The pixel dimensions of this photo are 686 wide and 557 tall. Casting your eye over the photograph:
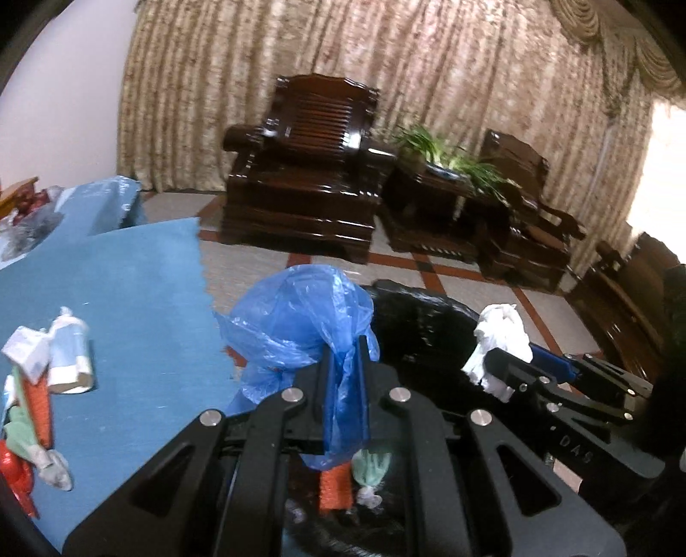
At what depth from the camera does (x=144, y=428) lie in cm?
15.9

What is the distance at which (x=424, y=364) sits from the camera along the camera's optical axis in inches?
14.14

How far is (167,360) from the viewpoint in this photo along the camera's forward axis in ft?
0.74

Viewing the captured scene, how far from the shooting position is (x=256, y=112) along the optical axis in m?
1.58

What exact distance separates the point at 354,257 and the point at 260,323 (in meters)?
1.26

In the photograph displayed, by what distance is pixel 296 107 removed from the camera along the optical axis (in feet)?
4.73

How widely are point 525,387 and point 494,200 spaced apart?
5.379 ft

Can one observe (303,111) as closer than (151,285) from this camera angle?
No

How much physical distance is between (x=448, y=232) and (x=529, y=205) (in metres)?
0.60

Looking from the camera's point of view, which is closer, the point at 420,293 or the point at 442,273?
the point at 420,293

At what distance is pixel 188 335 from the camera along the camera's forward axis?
258mm

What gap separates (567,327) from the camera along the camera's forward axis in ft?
4.34

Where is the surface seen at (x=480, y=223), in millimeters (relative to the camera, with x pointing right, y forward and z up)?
(903, 1563, 386)

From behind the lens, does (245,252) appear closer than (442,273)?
Yes

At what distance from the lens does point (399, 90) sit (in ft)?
4.88

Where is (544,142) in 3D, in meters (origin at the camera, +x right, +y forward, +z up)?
(1.831, 1.640, 1.274)

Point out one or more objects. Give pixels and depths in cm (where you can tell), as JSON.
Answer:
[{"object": "squashed white carton", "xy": [69, 355]}, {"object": "plant", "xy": [446, 163], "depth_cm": 139.4}, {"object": "crumpled blue plastic bag", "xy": [296, 317], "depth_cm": 11.3}, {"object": "blue-covered table", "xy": [128, 300], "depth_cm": 26.9}, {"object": "black-lined trash bin", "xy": [424, 325], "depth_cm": 34.0}, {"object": "orange strip", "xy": [36, 403]}]

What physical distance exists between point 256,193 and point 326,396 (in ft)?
4.10
